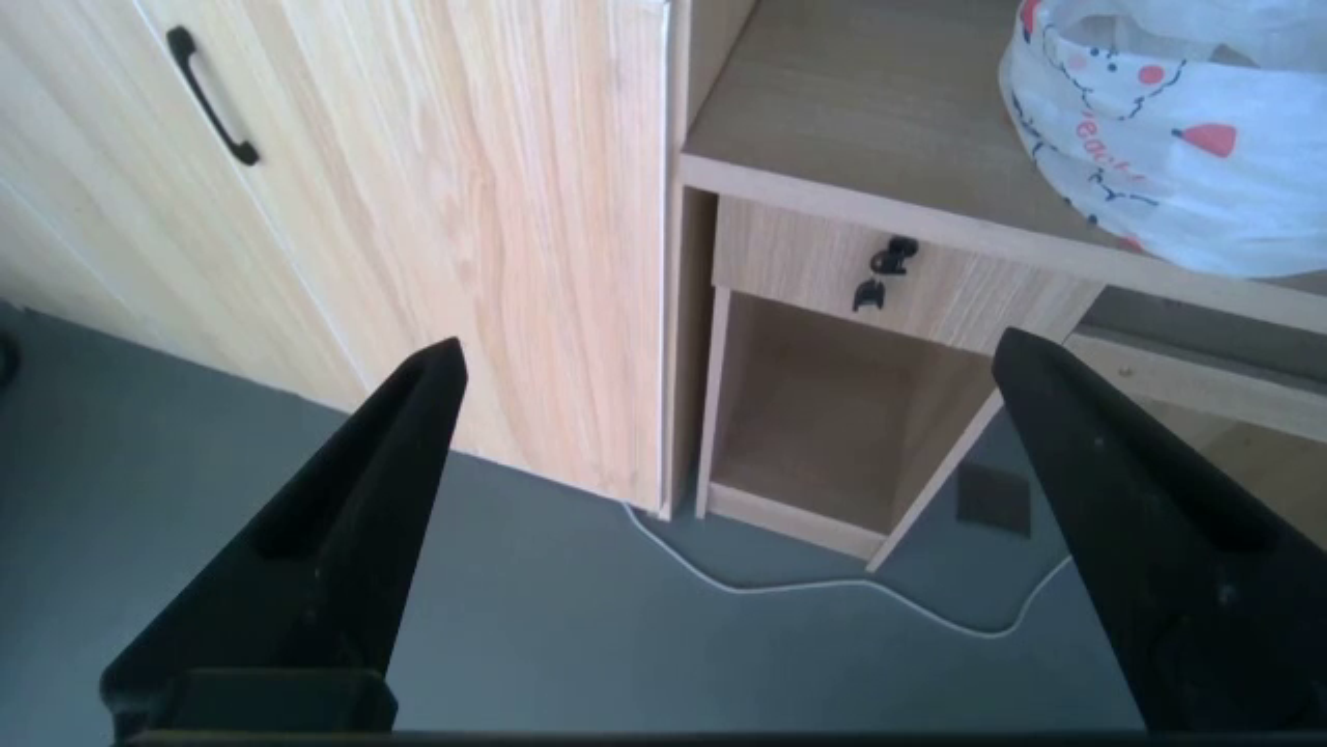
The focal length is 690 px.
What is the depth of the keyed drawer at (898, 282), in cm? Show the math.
Actual size: about 29.2 cm
Endpoints: (716, 235), (1073, 327)
Size in pixels = sqrt((1073 - 716)^2 + (327 - 235)^2) = 369 px
Distance = focal length * actual size / size in pixels = 690 * 29.2 / 369 = 54.6 cm
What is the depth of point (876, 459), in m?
1.022
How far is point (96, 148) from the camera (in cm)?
72.1
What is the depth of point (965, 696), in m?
0.988
